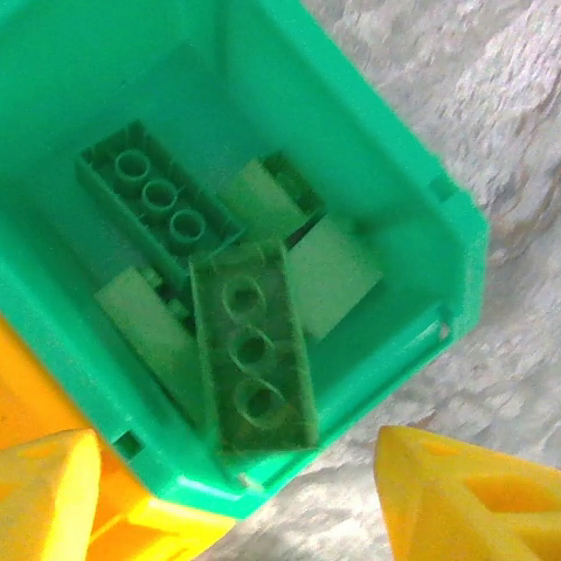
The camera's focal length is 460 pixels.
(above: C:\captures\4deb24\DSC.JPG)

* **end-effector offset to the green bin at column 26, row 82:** 69 mm left, 66 mm up, 93 mm forward
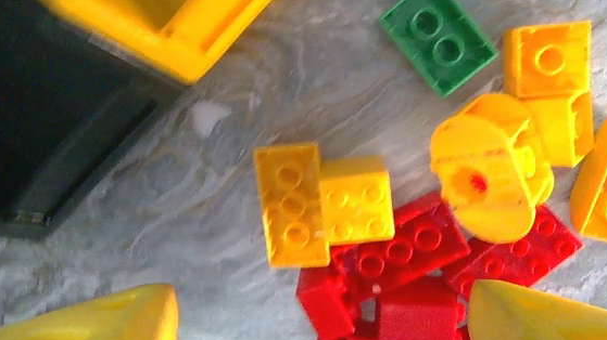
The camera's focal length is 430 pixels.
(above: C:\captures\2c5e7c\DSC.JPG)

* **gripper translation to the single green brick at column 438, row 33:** 54 mm right, 35 mm up, 132 mm forward
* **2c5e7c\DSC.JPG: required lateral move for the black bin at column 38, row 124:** Left
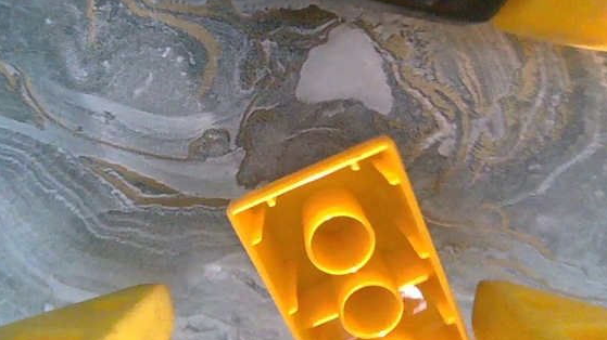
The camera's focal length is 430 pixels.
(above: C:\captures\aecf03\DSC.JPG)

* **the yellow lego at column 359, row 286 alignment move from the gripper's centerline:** 8 mm right, 11 mm up
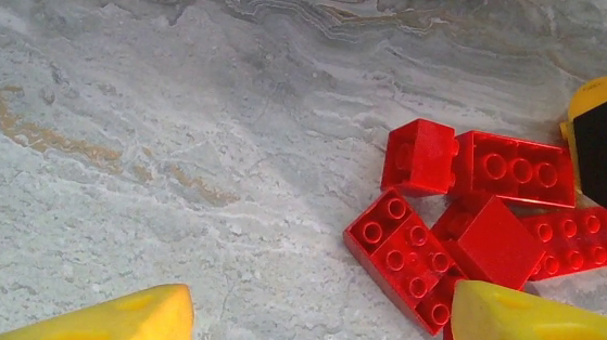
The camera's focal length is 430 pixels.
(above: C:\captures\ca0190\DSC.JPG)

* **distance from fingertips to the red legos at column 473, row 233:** 120 mm
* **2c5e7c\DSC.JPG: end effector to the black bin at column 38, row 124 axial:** 148 mm
